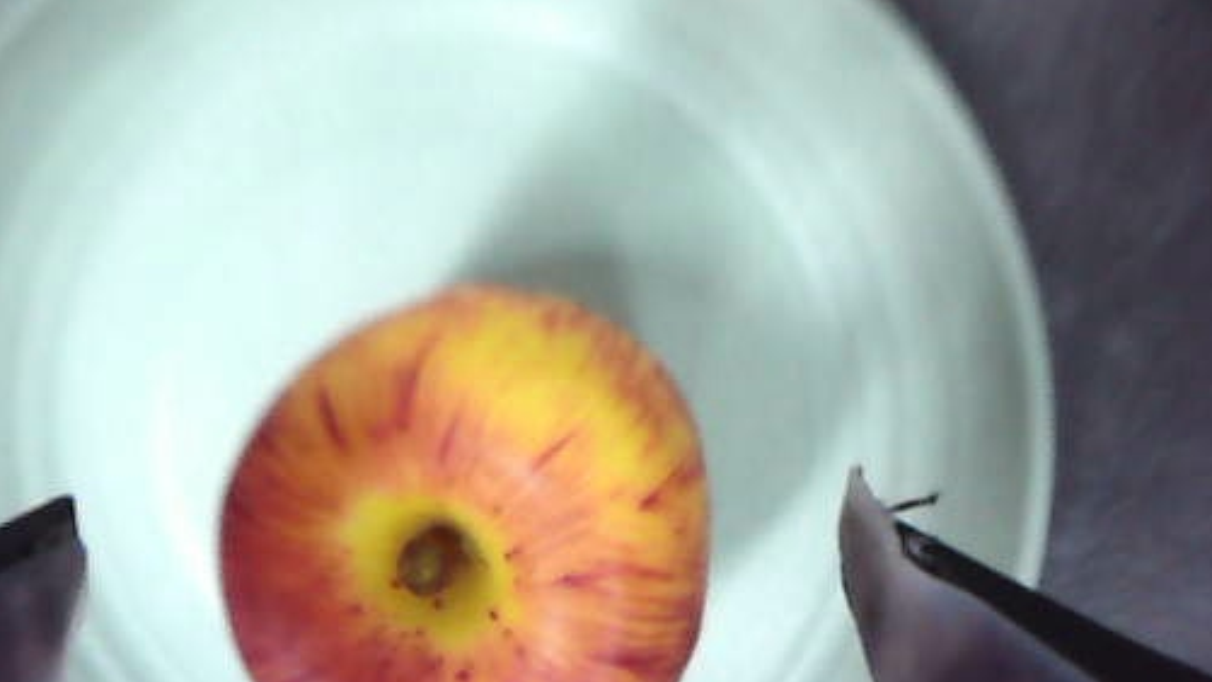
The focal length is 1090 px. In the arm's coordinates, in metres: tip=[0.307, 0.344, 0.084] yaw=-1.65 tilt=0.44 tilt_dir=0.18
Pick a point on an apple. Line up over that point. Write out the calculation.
Apple: at (468, 516)
Where the gripper would land: (473, 528)
Offset right in the picture ≈ 0.000 m
Offset up in the picture ≈ 0.002 m
Picture right, in the arm's axes = (cos(yaw), sin(yaw)) = (cos(-1.65), sin(-1.65)) = (-0.079, -0.997)
Picture up, in the arm's axes = (-sin(yaw), cos(yaw)) = (0.997, -0.079)
Move = offset right · picture right + offset up · picture up = 0.000 · (-0.079, -0.997) + 0.002 · (0.997, -0.079) = (0.002, 0.000) m
Goal = tip + move = (0.307, 0.344) + (0.002, 0.000) = (0.309, 0.344) m
Length of the move = √(0.002² + 0.000²) = 0.002 m
Lined up before the move (within 0.02 m)? 0.002 < 0.02, so yes
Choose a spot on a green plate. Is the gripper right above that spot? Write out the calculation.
Green plate: at (371, 54)
Where the gripper would land: (473, 528)
Offset right in the picture ≈ -0.026 m
Offset up in the picture ≈ 0.077 m
Picture right, in the arm's axes = (cos(yaw), sin(yaw)) = (cos(-1.65), sin(-1.65)) = (-0.079, -0.997)
Picture up, in the arm's axes = (-sin(yaw), cos(yaw)) = (0.997, -0.079)
Move = offset right · picture right + offset up · picture up = -0.026 · (-0.079, -0.997) + 0.077 · (0.997, -0.079) = (0.079, 0.020) m
Goal = tip + move = (0.307, 0.344) + (0.079, 0.020) = (0.386, 0.364) m
Length of the move = √(0.079² + 0.020²) = 0.081 m
Lined up (within 0.02 m)? 0.081 ≥ 0.02, so no
